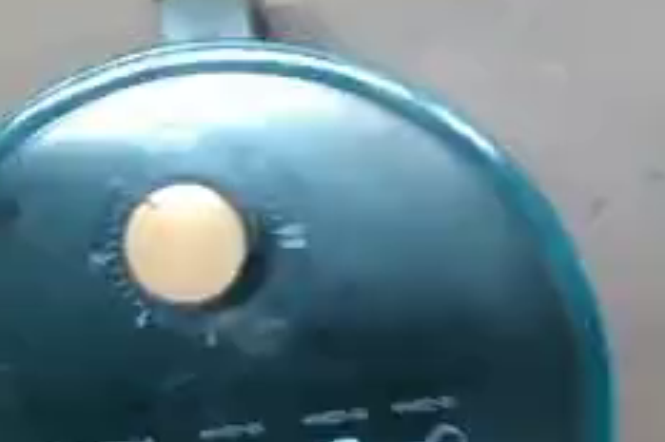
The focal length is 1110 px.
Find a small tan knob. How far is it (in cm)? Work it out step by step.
Position in the image: (189, 235)
Endpoints: (144, 204), (229, 289)
Size in the image = sqrt((229 - 144)^2 + (289 - 204)^2) = 120 px
Real size ≈ 3.0 cm
Depth = focal length * real size / size in the image = 1110 * 3.0 / 120 = 27.8 cm
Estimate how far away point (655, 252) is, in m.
0.553
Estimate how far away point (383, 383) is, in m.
0.303
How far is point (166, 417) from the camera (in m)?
0.305
